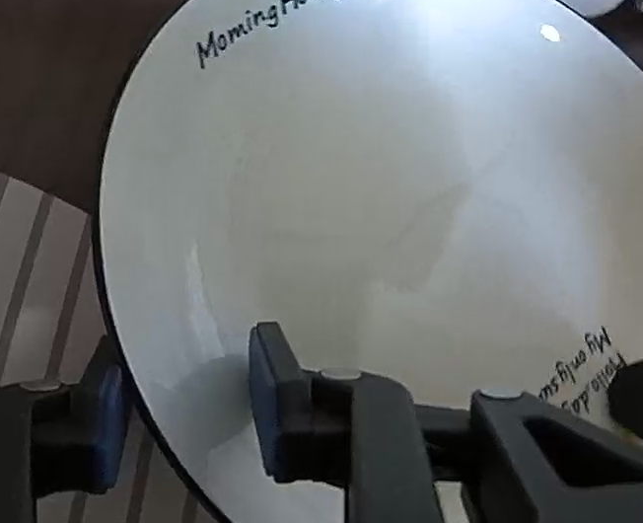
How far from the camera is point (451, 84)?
0.21 metres

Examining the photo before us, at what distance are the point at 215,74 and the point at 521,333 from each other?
0.11 metres

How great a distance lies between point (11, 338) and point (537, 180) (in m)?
0.15

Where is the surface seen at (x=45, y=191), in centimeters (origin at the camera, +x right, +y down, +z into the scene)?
(-6.7, -1.6, 17.1)

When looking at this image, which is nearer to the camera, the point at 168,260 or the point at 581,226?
the point at 168,260

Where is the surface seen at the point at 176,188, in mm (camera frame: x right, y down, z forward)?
(-32, -16, 163)

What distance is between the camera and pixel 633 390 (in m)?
0.19

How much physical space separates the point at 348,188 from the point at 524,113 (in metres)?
0.06

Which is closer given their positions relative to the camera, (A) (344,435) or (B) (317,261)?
(A) (344,435)

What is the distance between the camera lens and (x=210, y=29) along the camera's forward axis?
0.17 meters

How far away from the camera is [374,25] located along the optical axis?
0.20 meters

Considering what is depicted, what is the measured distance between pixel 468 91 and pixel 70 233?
0.397ft

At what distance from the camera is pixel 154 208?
156 mm

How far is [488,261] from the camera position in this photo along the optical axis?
0.678 feet

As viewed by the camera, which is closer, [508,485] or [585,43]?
[508,485]

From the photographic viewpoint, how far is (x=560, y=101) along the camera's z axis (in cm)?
21.9

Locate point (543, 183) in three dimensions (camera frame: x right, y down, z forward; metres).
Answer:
(0.068, -0.022, 0.217)

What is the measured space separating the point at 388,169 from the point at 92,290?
0.09 metres

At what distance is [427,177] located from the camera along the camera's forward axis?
20.7cm

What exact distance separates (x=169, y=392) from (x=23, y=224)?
6.1 cm

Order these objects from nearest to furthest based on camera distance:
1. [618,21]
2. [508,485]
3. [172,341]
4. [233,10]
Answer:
[508,485], [172,341], [233,10], [618,21]

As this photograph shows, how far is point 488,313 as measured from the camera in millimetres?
201

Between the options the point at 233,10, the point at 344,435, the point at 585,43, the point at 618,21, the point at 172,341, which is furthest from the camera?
the point at 618,21
